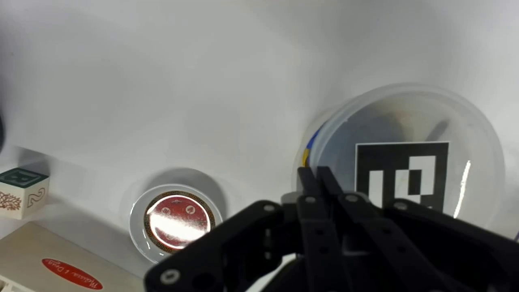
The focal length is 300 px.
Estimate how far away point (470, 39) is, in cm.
24.3
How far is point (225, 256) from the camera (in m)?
0.094
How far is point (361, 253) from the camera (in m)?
0.099
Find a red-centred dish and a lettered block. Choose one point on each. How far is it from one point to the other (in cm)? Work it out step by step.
Red-centred dish: at (138, 215), depth ≈ 27.7 cm
Lettered block: at (26, 195), depth ≈ 24.8 cm
Difference in the image plane ≈ 8.4 cm
Depth difference = 27.7 − 24.8 = 2.9 cm
Distance = √(difference in the image plane² + depth difference²) = √(8.4² + 2.9²) = 8.9 cm
